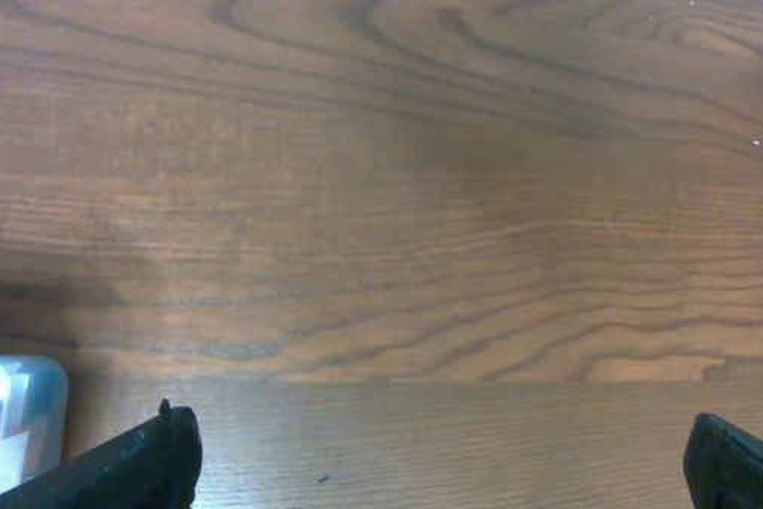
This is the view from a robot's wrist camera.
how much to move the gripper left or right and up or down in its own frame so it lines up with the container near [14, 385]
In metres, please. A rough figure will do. You'd move 0.21 metres to the left and 0.08 metres down.
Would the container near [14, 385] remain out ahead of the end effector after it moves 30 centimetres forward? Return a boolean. false
